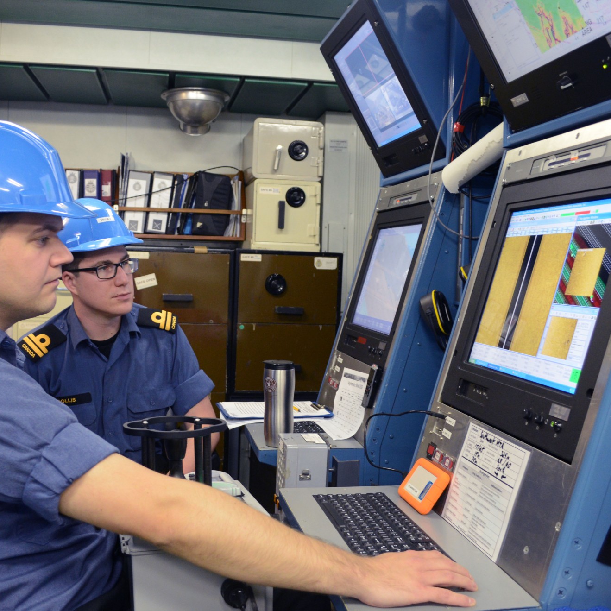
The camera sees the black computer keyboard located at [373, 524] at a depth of 115 centimeters.
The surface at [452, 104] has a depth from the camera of 171 centimeters.
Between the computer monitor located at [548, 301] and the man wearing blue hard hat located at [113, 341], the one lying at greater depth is the man wearing blue hard hat.
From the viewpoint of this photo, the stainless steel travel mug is 164 centimeters away.
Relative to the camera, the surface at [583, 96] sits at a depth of 114 centimeters.
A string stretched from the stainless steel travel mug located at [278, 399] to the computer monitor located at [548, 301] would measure 69 centimeters.
